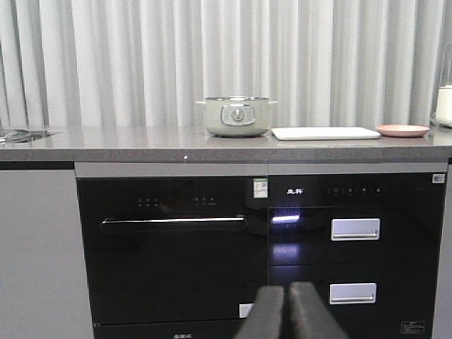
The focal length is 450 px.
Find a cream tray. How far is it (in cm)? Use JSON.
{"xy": [325, 133], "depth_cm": 169.3}
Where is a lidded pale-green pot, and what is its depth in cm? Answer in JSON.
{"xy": [237, 115], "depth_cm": 157.1}
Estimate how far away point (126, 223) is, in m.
1.430
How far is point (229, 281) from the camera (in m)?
1.523
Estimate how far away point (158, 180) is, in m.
1.411
